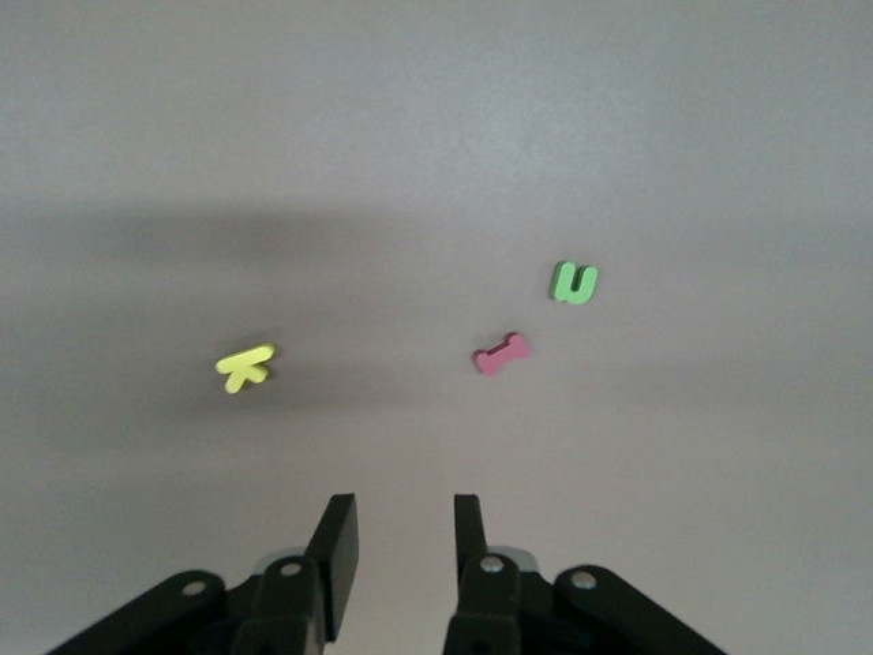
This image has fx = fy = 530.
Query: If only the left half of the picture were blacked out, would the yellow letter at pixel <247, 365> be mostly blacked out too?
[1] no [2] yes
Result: [2] yes
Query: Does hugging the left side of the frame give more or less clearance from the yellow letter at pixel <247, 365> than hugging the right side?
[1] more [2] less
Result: [2] less
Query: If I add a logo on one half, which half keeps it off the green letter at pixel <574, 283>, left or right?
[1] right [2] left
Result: [2] left
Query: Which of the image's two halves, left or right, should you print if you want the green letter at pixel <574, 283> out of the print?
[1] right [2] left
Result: [2] left
